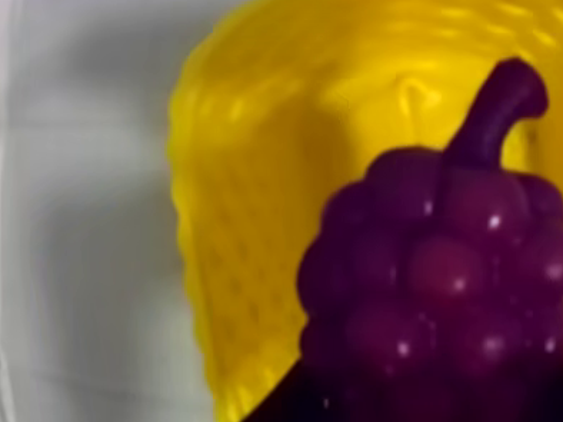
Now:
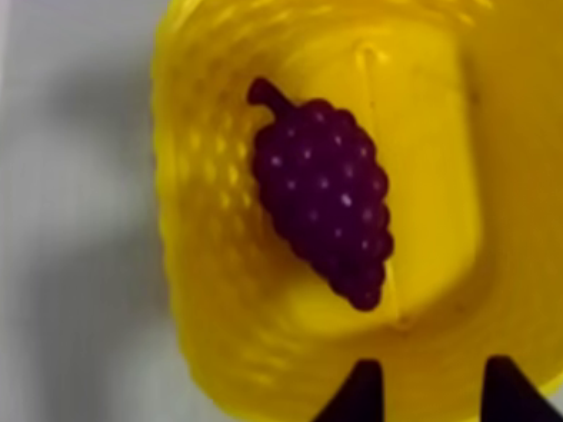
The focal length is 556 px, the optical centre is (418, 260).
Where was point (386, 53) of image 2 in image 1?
[434, 92]
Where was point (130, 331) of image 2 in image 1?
[166, 391]
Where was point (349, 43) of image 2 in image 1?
[390, 79]
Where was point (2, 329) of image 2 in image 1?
[30, 385]
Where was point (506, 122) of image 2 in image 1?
out of view
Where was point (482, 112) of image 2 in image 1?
[541, 156]
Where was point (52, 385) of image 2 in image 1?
out of view
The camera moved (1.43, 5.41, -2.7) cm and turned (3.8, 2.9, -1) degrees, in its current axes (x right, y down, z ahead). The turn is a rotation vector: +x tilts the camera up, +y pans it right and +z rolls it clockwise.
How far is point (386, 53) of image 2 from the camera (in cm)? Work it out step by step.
Match in image 1: (434, 92)
Lens distortion: too large to triangulate
Depth ≈ 32.4 cm
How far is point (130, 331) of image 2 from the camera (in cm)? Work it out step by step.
Match in image 1: (166, 391)
Lens distortion: too large to triangulate
Depth ≈ 33.2 cm
